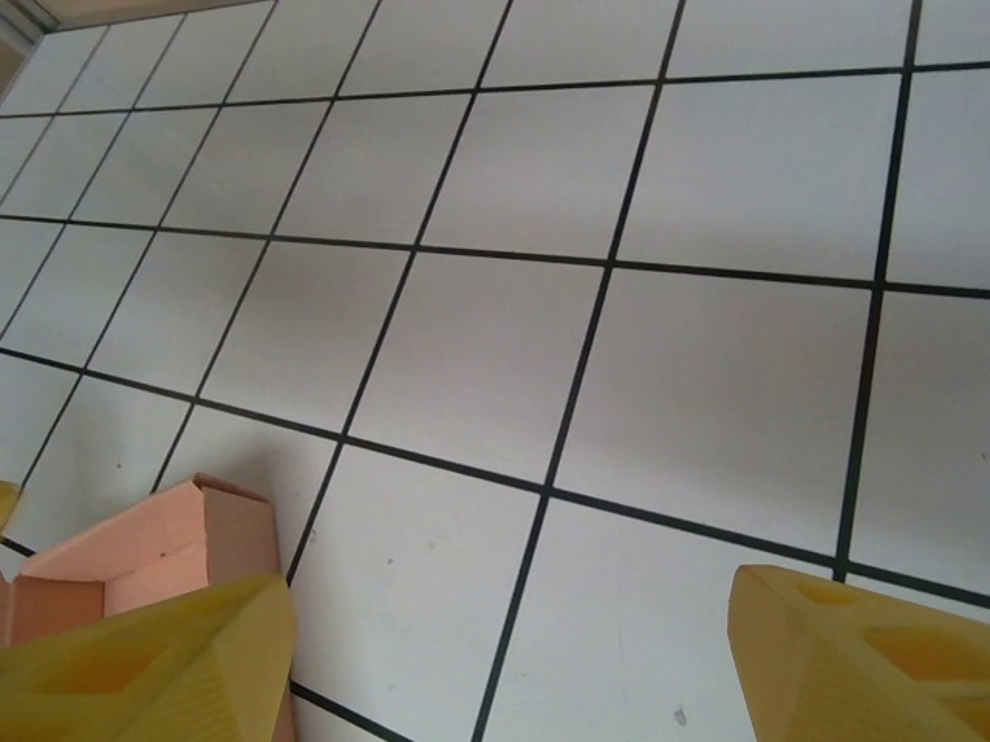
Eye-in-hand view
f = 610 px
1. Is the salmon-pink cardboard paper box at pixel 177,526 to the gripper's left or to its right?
left
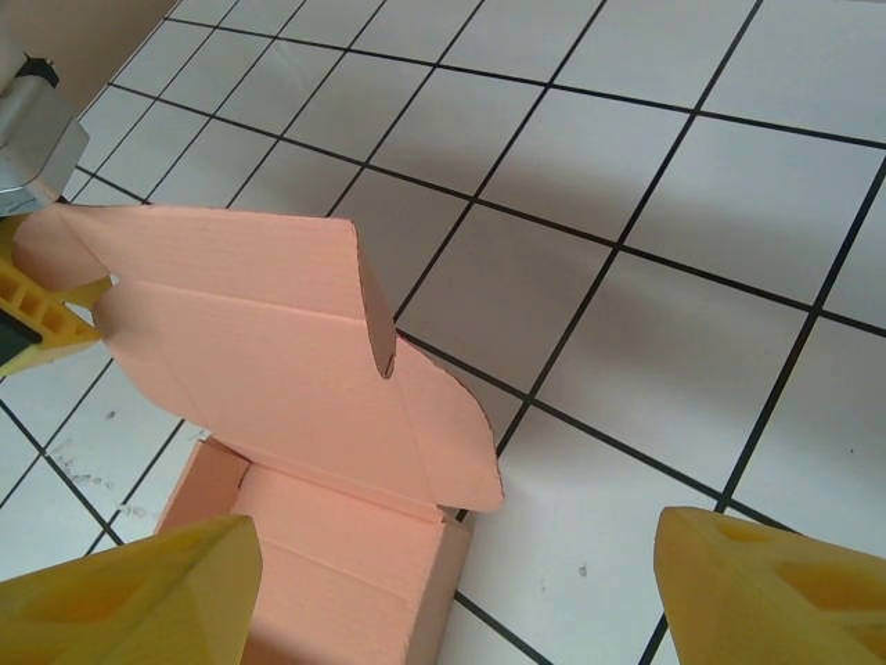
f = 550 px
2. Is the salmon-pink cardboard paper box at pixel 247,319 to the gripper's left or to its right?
left
